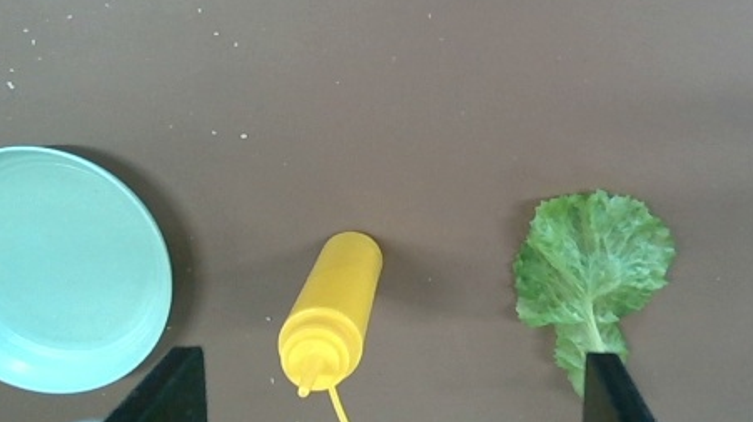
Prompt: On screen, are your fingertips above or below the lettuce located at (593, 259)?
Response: Below.

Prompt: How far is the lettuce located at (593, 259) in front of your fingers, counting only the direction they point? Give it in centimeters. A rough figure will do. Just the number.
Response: 30

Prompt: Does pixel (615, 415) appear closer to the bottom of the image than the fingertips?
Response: Yes.

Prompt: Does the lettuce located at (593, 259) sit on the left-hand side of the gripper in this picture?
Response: No.

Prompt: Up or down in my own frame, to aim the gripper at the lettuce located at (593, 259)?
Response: down

